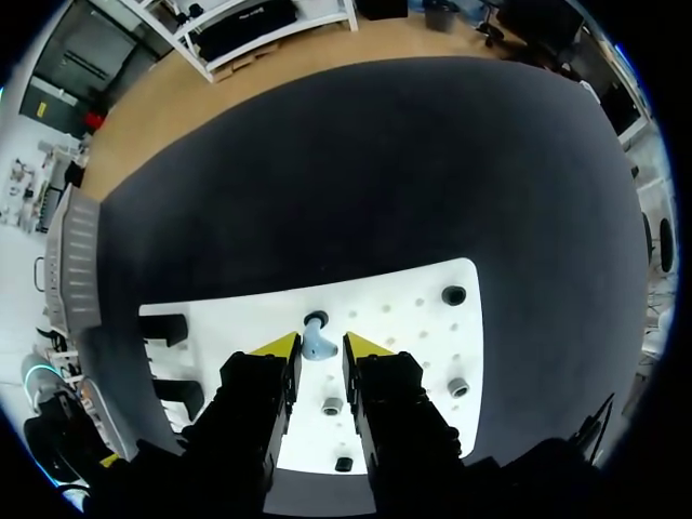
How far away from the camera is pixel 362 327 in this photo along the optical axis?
129 mm

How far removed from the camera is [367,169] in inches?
5.62

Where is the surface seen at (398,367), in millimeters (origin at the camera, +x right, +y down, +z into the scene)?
(25, 43, 75)

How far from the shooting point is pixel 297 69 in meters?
1.068

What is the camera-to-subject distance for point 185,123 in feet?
3.976

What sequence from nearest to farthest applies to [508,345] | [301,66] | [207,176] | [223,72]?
1. [508,345]
2. [207,176]
3. [301,66]
4. [223,72]

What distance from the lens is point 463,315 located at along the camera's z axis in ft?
0.381

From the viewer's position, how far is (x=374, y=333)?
0.127 m

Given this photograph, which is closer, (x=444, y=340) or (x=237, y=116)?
(x=444, y=340)

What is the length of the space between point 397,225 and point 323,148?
7.5 cm

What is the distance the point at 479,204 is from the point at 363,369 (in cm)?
12.2

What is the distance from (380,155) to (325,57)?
57.43 inches

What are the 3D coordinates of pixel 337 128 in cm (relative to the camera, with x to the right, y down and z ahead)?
(0.5, -9.2, 15.1)

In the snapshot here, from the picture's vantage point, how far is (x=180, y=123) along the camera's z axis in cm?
122.9

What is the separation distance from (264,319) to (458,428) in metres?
0.160

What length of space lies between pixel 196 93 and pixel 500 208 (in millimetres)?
2048

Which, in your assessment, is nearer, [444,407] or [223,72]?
[444,407]

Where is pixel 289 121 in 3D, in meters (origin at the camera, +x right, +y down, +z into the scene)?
(-0.034, -0.106, 0.161)

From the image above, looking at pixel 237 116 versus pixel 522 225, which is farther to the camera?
pixel 237 116

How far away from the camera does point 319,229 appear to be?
145mm

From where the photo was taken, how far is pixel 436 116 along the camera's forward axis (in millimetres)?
136

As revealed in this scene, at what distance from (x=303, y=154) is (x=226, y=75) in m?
1.780

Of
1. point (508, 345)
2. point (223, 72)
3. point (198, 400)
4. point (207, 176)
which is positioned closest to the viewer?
point (508, 345)
